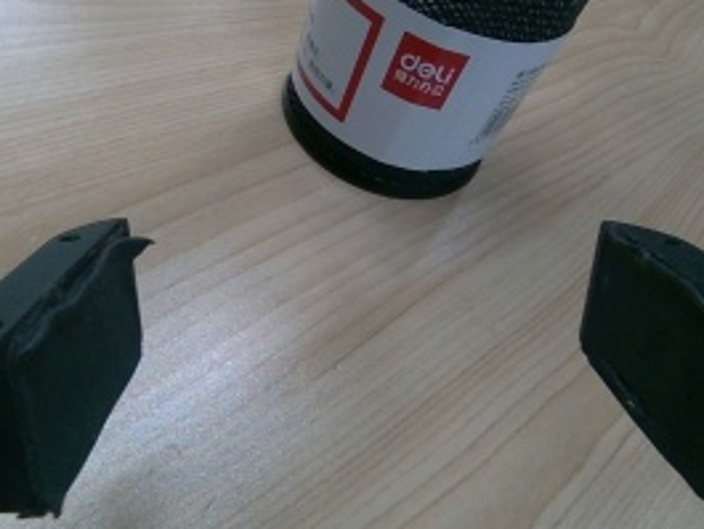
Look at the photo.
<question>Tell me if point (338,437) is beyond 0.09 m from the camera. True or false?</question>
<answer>True</answer>
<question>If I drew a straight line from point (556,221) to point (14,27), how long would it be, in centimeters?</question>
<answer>Approx. 21.6 cm</answer>
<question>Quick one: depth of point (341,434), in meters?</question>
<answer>Approx. 0.156 m</answer>
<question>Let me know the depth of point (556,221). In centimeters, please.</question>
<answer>Approx. 23.1 cm</answer>
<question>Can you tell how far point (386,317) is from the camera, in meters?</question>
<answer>Approx. 0.181 m</answer>
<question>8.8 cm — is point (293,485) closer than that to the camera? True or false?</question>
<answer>False</answer>
